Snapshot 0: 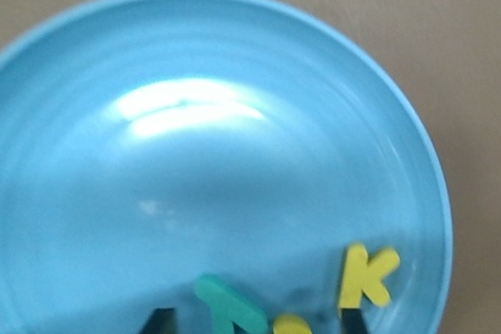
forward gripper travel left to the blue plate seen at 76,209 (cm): 2.6
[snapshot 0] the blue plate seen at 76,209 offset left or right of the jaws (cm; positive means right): -7.3
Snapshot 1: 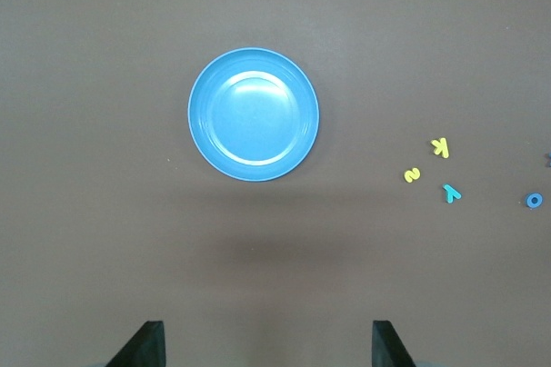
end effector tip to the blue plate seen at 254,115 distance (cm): 43.2
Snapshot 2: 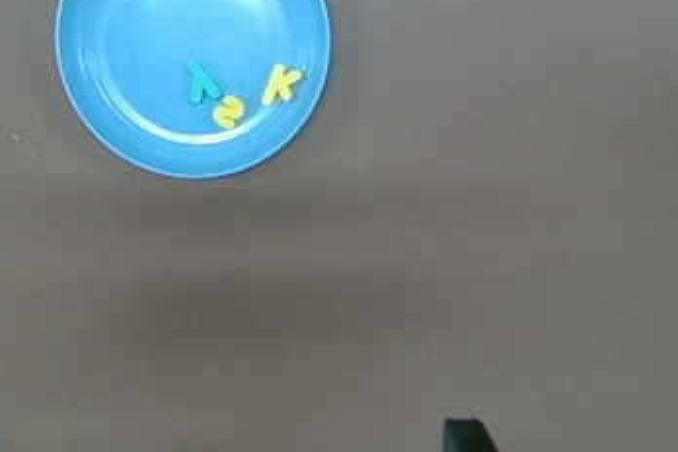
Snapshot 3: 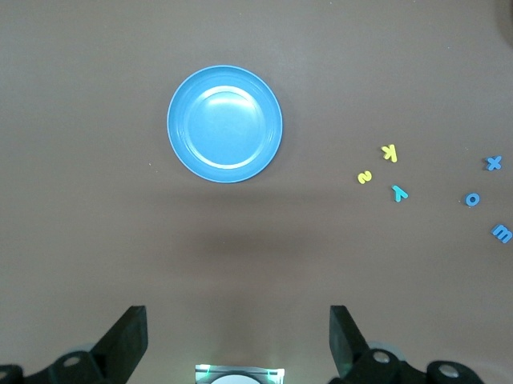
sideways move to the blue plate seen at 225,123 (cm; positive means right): -4.9
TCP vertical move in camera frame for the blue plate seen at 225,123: up
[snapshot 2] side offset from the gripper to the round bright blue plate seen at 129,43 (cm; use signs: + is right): -9.5
